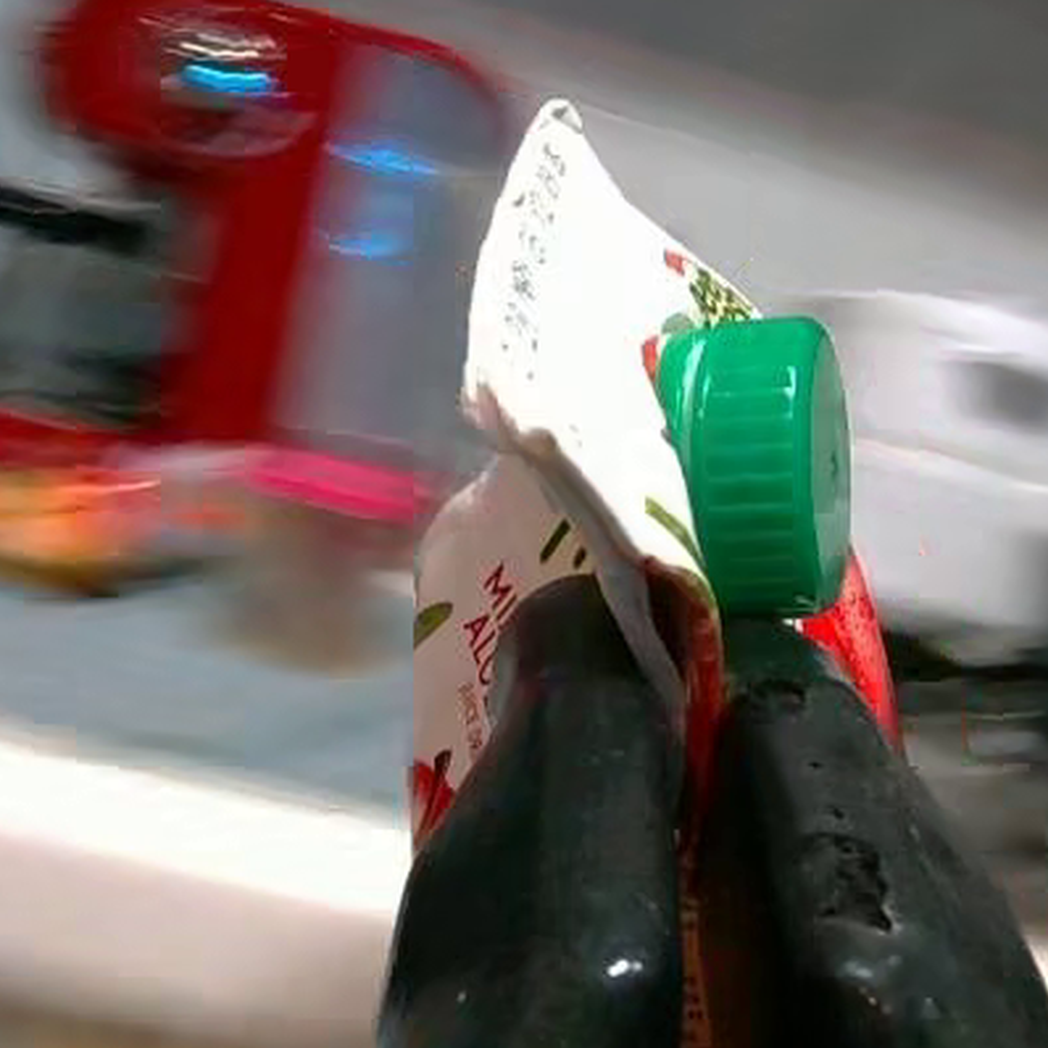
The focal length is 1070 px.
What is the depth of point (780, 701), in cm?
7.3
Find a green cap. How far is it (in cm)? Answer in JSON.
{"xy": [749, 391], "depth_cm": 8.9}
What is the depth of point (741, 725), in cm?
7.1
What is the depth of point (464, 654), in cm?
12.8
